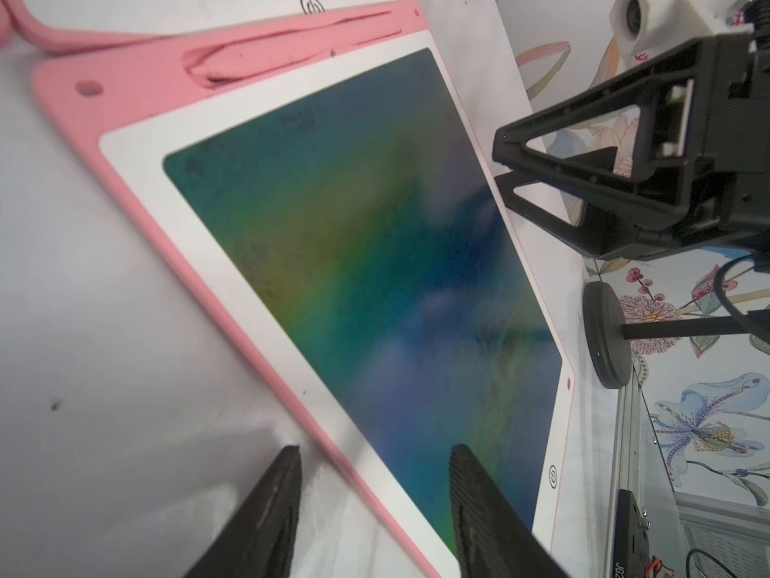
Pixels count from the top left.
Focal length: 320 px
Question: camera view, up or down, to get the fingers pointed at the pink-framed writing tablet near (139, 103)
Answer: up

Question: Compute the lateral displacement of the pink-framed writing tablet near (139, 103) from the center of the fingertips. Give it in cm.
Answer: 6.1 cm to the left

Question: How far should the end effector advance along its axis to be level with the pink-framed writing tablet near (139, 103) in cm?
Answer: 3.1 cm

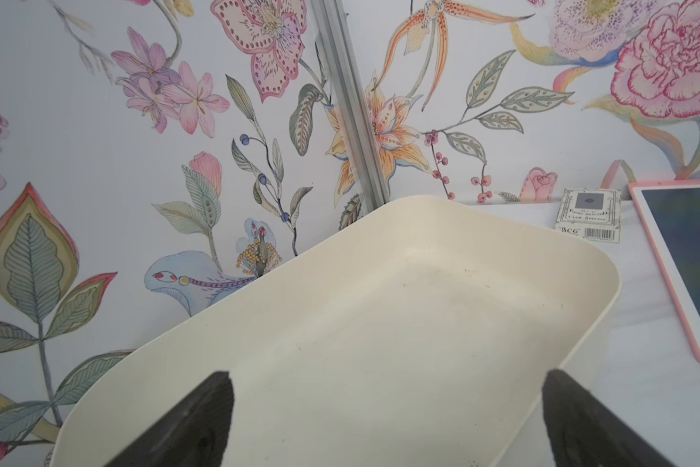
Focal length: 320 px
Question: Compute the lateral displacement of the box near (589, 208) from the center of the fingertips. Give it in cm.
Answer: 24.5 cm to the right

Question: How far should the end effector advance along its axis to be level with the box near (589, 208) in cm?
Answer: 28.4 cm

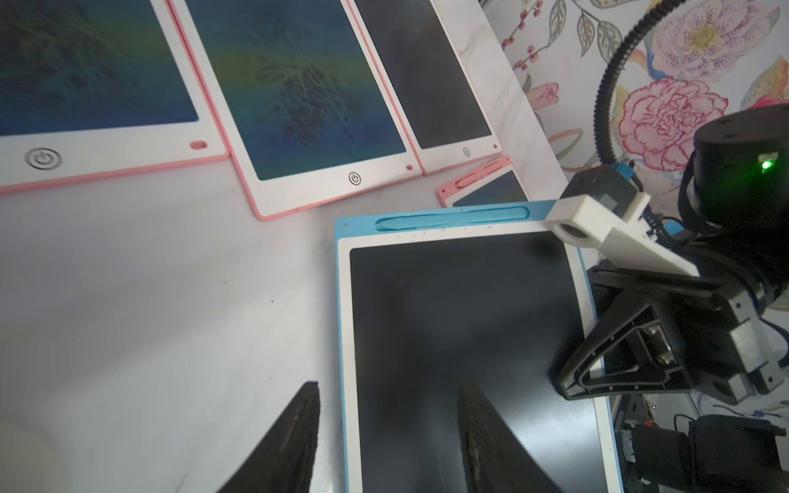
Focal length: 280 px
Question: Compute the lateral displacement of the pink-edged tablet near (105, 110) from the center of the fingertips. Give it in cm.
Answer: 18.4 cm to the left

Question: How far should the end effector advance along its axis to be level with the pink-edged tablet near (105, 110) in cm?
Answer: 13.2 cm

